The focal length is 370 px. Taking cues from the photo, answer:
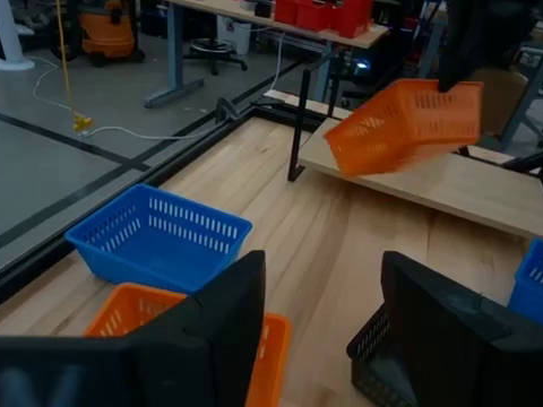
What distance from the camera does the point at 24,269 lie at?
14.82 inches

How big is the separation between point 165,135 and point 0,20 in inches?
70.53

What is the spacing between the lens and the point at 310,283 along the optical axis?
1.390 ft

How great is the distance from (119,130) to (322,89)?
56.69 inches

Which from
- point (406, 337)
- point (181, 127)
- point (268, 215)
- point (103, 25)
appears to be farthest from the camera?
point (103, 25)

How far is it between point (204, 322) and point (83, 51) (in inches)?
160.13

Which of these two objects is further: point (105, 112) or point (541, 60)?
point (105, 112)

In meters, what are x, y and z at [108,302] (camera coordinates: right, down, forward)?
(-0.132, 0.081, 0.306)

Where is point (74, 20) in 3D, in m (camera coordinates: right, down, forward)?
(-1.739, -1.616, 3.348)

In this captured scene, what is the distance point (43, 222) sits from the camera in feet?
5.578

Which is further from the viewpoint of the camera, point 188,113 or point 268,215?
point 188,113

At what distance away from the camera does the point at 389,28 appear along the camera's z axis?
2364mm

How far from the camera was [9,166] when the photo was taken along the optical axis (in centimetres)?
201.1

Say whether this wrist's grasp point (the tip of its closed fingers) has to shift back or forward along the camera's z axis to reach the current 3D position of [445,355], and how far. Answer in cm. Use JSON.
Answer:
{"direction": "back", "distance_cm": 3.9}

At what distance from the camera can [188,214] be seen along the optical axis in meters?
0.437

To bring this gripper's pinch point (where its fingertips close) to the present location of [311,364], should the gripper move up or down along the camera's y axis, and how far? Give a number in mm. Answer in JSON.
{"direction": "down", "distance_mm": 132}

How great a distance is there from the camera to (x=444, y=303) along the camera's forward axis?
0.229 feet

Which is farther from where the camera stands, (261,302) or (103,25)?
(103,25)

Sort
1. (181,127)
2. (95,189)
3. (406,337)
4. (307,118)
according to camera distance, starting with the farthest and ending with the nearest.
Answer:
(181,127) → (95,189) → (307,118) → (406,337)

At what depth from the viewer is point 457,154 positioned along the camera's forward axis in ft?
2.301

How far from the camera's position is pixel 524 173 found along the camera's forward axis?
0.656 metres

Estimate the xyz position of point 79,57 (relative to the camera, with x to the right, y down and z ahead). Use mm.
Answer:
(-1778, -1364, 3522)

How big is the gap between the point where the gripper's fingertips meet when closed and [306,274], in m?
0.334

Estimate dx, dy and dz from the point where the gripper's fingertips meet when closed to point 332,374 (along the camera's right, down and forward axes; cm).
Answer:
(3.9, 13.9, 22.6)

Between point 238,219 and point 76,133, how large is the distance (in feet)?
7.676

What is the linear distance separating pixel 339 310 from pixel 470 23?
30.4 centimetres

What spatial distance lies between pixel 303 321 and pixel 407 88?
0.253 m
